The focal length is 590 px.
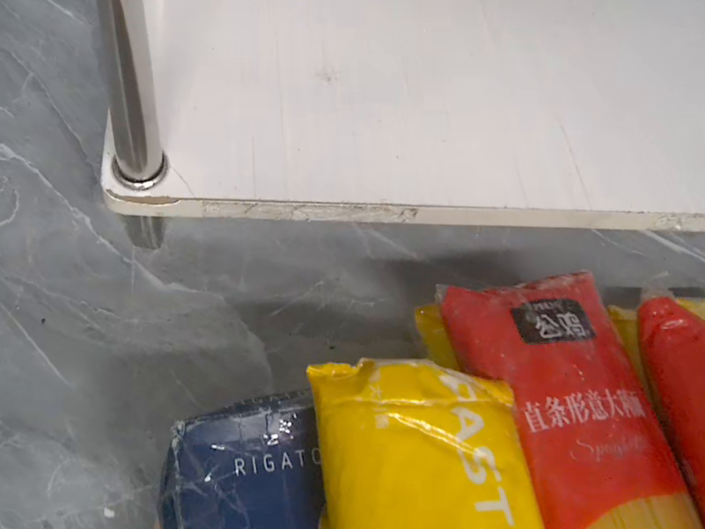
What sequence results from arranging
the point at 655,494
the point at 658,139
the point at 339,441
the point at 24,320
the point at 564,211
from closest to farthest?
the point at 339,441
the point at 655,494
the point at 24,320
the point at 564,211
the point at 658,139

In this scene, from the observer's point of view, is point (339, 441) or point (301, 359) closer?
point (339, 441)

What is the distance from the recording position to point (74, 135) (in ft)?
1.24

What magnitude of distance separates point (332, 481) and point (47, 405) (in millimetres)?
166

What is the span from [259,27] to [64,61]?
6.24 inches

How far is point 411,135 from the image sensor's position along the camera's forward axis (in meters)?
0.36

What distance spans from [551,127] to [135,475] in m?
0.30

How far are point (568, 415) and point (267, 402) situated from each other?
131 mm

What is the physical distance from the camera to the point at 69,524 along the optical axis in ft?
0.89

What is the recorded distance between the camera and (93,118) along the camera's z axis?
389 mm

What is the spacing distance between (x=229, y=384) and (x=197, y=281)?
2.51 inches

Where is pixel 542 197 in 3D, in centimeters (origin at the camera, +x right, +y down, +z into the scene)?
(9.9, -3.5, 35.9)

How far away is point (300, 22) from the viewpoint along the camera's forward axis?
38.3 centimetres

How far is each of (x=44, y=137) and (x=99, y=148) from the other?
39mm

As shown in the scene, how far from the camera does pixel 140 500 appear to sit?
286 millimetres

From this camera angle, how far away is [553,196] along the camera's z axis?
361mm

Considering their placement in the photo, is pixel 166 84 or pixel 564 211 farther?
pixel 564 211

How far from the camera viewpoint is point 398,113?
14.31 inches

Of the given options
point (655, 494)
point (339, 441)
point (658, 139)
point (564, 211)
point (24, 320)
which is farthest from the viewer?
point (658, 139)

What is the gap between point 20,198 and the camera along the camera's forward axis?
346 mm

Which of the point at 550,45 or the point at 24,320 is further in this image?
the point at 550,45

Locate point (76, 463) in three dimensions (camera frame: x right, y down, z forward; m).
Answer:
(-0.144, 0.097, 0.285)

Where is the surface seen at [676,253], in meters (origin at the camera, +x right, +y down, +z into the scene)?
(0.206, -0.007, 0.453)
